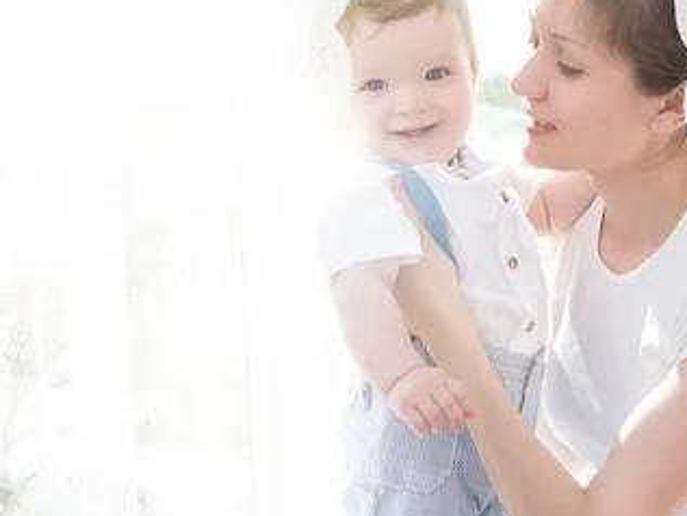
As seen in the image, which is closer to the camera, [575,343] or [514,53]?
[575,343]

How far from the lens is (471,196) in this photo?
182 centimetres

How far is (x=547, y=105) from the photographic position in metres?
1.72

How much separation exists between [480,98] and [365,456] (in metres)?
0.70

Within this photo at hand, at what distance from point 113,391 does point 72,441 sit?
0.24 ft

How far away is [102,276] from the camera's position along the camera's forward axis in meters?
1.87

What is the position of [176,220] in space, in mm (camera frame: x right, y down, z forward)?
(-182, -41, 1930)

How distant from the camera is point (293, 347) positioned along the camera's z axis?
1953 mm

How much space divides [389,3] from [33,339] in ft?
1.73

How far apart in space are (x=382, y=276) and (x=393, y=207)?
72mm

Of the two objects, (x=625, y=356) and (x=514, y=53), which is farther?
(x=514, y=53)

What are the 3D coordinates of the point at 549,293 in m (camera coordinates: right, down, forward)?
(0.22, 0.04, 1.88)

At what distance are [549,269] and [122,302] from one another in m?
0.46

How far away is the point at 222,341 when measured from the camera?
196 centimetres

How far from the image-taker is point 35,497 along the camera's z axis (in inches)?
76.4

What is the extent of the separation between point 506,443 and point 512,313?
0.70 ft

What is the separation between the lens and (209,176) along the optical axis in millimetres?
1929

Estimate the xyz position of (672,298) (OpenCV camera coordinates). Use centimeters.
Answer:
(32, 4, 170)

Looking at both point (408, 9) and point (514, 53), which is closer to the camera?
point (408, 9)

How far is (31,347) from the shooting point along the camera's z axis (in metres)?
1.91

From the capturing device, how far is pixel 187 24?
1.90 metres
